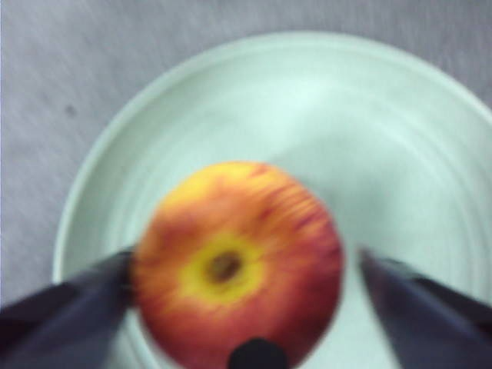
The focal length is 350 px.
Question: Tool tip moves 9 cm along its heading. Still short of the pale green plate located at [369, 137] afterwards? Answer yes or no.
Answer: no

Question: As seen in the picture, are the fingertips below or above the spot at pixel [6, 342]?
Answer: above

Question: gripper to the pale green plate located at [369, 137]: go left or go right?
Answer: right

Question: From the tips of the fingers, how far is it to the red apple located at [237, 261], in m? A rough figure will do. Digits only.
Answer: 0.03

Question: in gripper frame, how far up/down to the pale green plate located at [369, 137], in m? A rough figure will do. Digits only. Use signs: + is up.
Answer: 0.03

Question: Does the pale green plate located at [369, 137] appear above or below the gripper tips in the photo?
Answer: above

